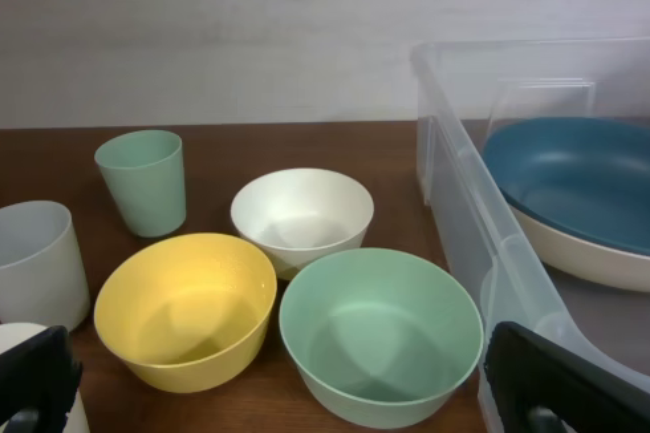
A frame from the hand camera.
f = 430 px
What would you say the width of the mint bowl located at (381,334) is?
Around 117 mm across.
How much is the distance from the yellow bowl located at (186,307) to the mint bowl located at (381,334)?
Roughly 140 mm.
